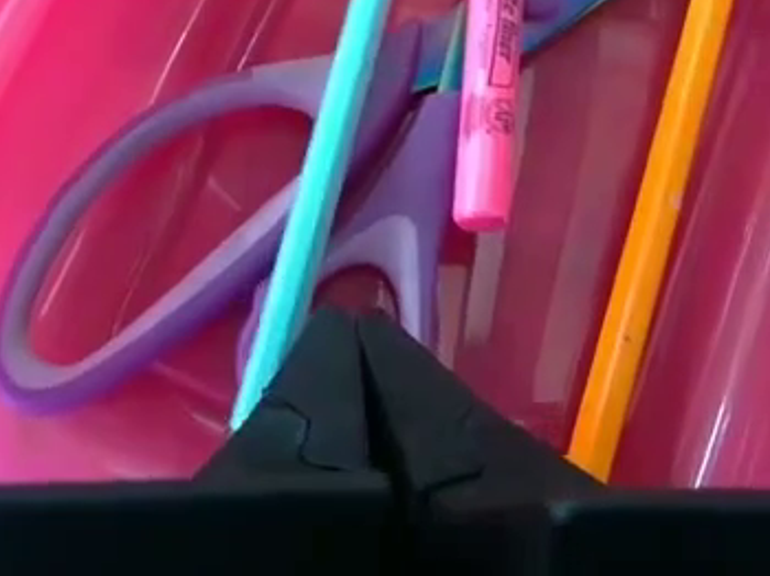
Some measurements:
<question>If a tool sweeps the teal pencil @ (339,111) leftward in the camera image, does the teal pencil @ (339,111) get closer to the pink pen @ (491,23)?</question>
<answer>no</answer>
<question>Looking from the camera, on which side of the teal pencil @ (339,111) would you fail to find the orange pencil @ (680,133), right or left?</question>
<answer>left</answer>
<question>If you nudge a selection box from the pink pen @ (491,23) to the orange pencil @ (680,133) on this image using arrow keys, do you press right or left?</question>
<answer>right</answer>
